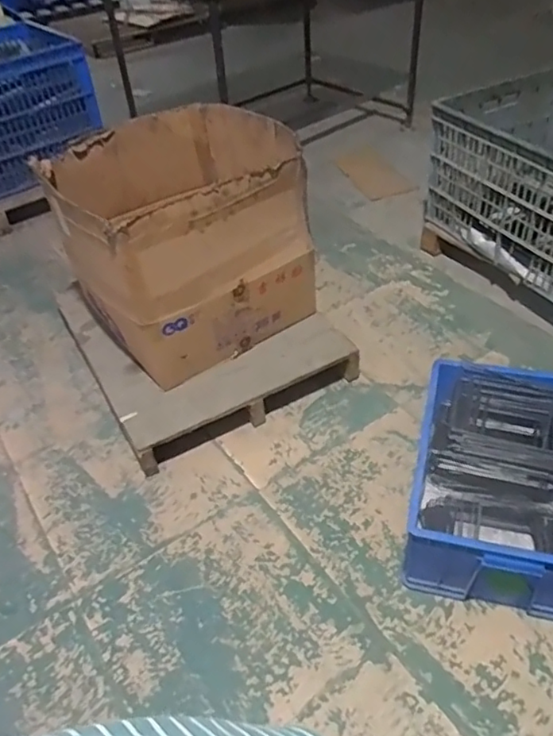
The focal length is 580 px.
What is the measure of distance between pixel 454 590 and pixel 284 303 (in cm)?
92.6

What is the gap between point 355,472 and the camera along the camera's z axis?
5.004 feet

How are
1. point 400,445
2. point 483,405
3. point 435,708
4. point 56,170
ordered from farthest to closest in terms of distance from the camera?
point 56,170 → point 400,445 → point 483,405 → point 435,708

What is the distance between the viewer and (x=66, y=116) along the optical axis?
8.556ft

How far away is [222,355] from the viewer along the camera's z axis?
1.68 m

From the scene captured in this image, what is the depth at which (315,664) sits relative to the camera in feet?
3.81

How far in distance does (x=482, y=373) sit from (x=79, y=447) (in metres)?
1.13

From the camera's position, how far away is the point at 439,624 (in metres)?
1.20

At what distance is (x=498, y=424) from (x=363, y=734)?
774 millimetres

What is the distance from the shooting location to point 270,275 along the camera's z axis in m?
1.63

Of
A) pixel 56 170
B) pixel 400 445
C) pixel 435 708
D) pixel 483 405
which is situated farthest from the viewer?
pixel 56 170

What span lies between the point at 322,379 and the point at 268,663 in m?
0.84

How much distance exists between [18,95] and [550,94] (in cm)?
208.3

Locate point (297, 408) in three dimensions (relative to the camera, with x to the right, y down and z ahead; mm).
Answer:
(63, 121, 1717)

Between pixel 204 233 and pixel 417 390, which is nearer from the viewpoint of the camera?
pixel 204 233

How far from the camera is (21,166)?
2.62 m

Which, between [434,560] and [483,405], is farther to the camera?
[483,405]

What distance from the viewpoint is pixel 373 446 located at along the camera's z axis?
159.3 cm

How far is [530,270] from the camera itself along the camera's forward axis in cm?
184.0

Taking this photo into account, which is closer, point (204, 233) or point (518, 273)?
point (204, 233)

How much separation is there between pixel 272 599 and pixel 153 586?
27.8 cm

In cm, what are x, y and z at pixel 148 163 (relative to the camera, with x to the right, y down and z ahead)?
(-41.1, -65.2, 191.7)

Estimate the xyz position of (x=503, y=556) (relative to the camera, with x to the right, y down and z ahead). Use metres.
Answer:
(0.436, 0.362, 1.091)
